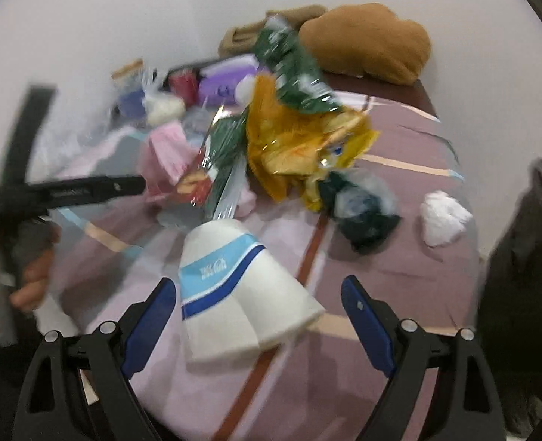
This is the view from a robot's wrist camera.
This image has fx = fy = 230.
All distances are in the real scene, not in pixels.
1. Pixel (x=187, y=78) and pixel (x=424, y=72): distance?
751 millimetres
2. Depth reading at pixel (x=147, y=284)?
177 millimetres
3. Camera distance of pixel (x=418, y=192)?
212 millimetres
